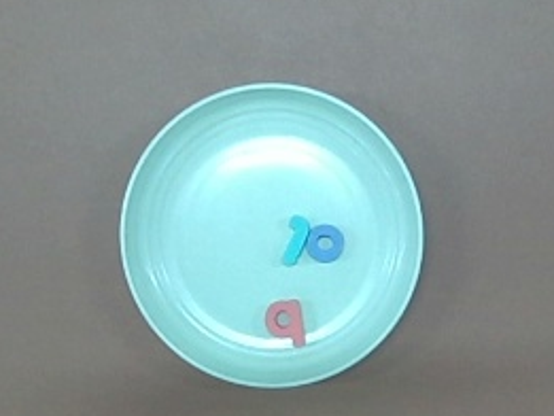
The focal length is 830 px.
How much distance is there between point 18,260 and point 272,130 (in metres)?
0.197

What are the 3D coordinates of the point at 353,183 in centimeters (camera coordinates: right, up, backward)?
(5.1, 1.5, -55.4)

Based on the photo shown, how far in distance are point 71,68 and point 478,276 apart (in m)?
0.307

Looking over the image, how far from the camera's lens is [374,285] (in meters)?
0.552

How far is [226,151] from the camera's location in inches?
22.00

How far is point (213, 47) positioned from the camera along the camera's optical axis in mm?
563

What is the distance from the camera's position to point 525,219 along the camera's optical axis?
1.826ft

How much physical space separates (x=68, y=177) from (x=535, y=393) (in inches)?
13.97

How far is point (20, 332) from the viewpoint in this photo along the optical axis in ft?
1.883

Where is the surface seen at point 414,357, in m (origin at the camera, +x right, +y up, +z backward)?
(0.096, -0.104, -0.562)

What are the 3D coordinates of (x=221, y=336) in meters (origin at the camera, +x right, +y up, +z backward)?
(-0.038, -0.088, -0.557)

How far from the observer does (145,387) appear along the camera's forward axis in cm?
57.1

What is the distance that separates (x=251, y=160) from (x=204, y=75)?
0.209 feet

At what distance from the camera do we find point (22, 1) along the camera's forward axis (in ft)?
1.863

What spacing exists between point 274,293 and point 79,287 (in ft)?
0.446

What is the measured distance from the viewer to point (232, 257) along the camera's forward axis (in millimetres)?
560

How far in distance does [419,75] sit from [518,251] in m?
0.135

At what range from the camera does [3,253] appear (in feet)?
1.879
